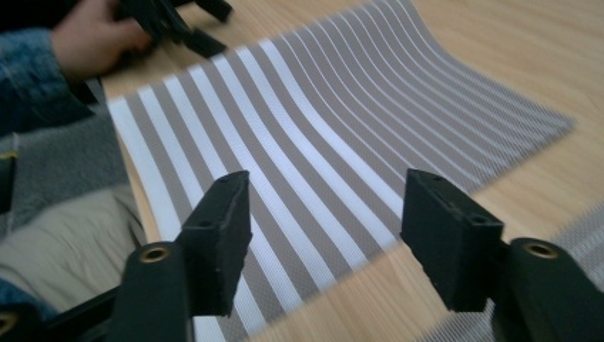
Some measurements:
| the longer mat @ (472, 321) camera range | 6.4 inches |
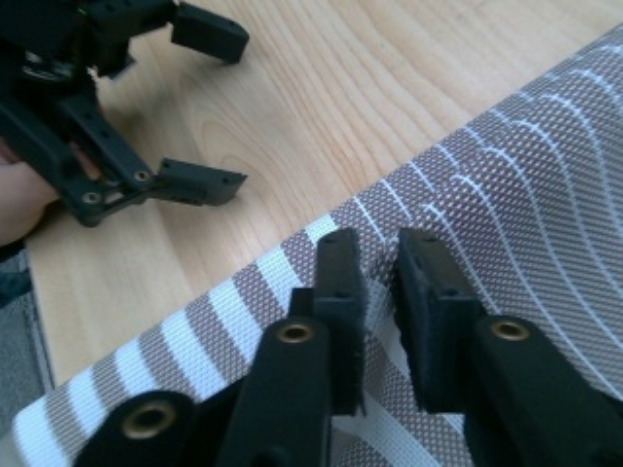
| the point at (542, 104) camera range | 5.8 inches |
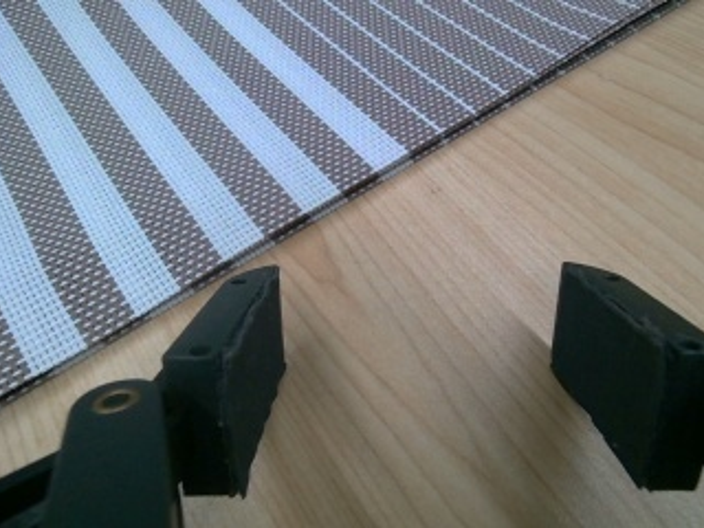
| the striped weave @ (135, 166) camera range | 5.3 inches |
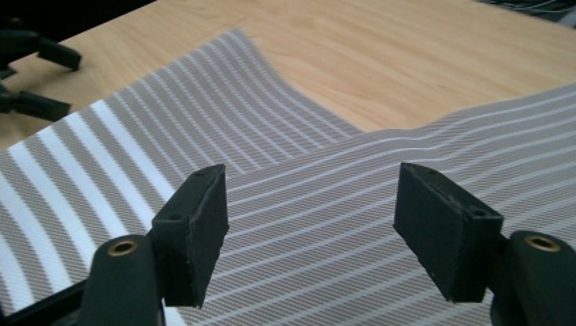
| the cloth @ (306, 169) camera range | 9.6 inches |
